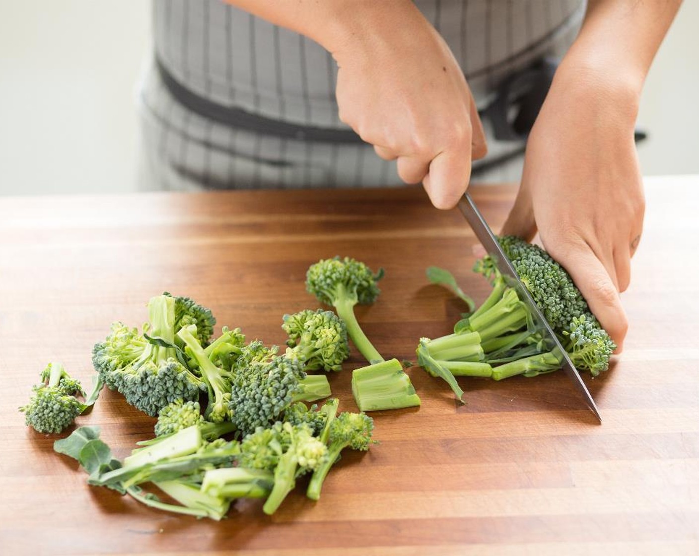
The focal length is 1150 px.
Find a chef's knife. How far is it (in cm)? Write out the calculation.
Location: (524, 293)
Opposite edges: (462, 198), (601, 421)
Apparent span = sqrt((601 - 462)**2 + (421 - 198)**2) = 263 px
Actual span ~ 16.1 cm
Depth = focal length * actual span / apparent span = 1150 * 16.1 / 263 = 70.4 cm
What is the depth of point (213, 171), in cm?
87.8
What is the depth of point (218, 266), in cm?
78.8
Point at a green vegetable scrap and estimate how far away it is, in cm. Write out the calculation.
Location: (383, 386)
Opposite edges: (351, 382), (414, 391)
Apparent span = sqrt((414 - 351)**2 + (391 - 382)**2) = 64 px
Actual span ~ 3.7 cm
Depth = focal length * actual span / apparent span = 1150 * 3.7 / 64 = 66.5 cm
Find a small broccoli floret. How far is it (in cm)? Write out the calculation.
Location: (149, 362)
Opposite edges: (150, 299), (161, 408)
Apparent span = sqrt((161 - 150)**2 + (408 - 299)**2) = 110 px
Actual span ~ 6.3 cm
Depth = focal length * actual span / apparent span = 1150 * 6.3 / 110 = 65.9 cm
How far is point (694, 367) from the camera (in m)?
0.70
